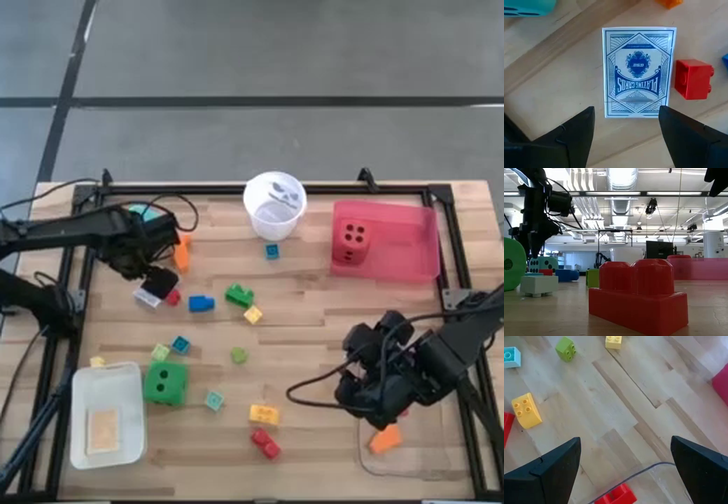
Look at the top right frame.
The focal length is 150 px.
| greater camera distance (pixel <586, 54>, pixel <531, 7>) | pixel <586, 54> |
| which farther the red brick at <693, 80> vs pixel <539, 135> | pixel <539, 135> |
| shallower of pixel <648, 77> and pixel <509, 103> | pixel <648, 77> |
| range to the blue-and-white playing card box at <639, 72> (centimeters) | 14 |
